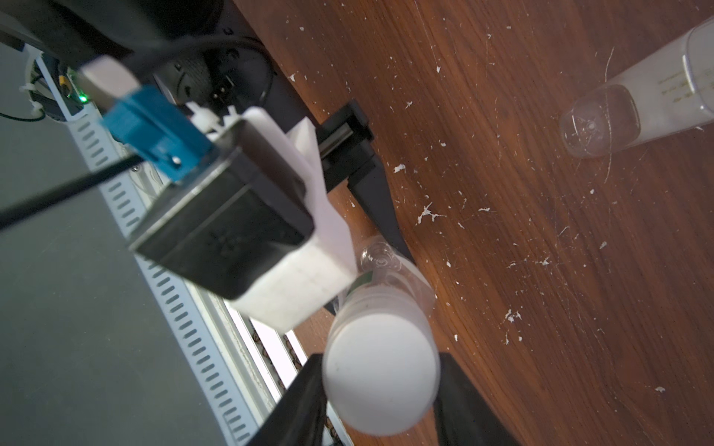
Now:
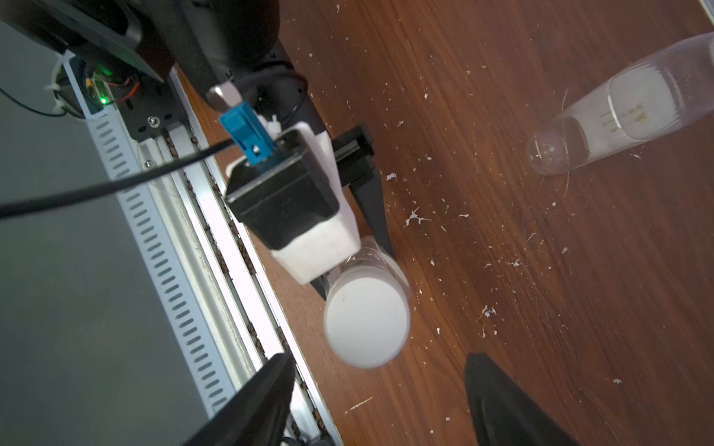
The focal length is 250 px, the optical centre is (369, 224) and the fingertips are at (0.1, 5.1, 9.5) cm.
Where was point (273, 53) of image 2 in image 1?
[228, 29]
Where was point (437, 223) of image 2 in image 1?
[453, 220]
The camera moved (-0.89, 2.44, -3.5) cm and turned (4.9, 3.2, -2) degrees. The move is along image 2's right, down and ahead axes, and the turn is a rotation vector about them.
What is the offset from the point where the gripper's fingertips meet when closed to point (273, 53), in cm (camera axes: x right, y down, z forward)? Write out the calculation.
In image 1: (228, 29)
Lens distortion: small
With the camera's turn undone = (228, 29) rotated by (-4.9, -3.2, 2) degrees = (225, 51)
Parallax in x = 225 - 273 = -48 px
Pixels from centre = 225 - 369 = -144 px
Depth = (focal length * move right - pixels from centre * move ahead) / parallax = (250 * (-0.89) - (-144) * (-3.5)) / (-48) = (-222.5 - 504) / (-48) = -726.5 / (-48) = 15.1 cm
Right of the camera ~ -5.8 cm
Down from the camera ~ -9.7 cm
From the fingertips = (right, down, depth) - fingertips = (-5.8, -9.7, 15.1) - (0.1, 5.1, 9.5) = (-5.9, -14.8, 5.6) cm
Would the fingertips close on that exact spot? no
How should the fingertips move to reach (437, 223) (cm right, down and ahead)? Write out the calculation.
In image 1: (453, 220)
Lens distortion: small
With the camera's turn undone = (453, 220) rotated by (-4.9, -3.2, 2) degrees = (438, 244)
Parallax in y = 244 - 223 = 21 px
Pixels from centre = 244 - 224 = 20 px
Depth = (focal length * move down - pixels from centre * move ahead) / parallax = (250 * 2.44 - 20 * (-3.5)) / 21 = (610 - (-70)) / 21 = 680 / 21 = 32.4 cm
Right of the camera = (x - centre x) * depth / focal length = (437 - 369) * 32.4 / 250 = 8.8 cm
Down from the camera = (y - centre y) * depth / focal length = (223 - 224) * 32.4 / 250 = -0.1 cm
From the fingertips = (right, down, depth) - fingertips = (8.8, -0.1, 32.4) - (0.1, 5.1, 9.5) = (8.7, -5.2, 22.9) cm
Would the fingertips close on that exact spot? no
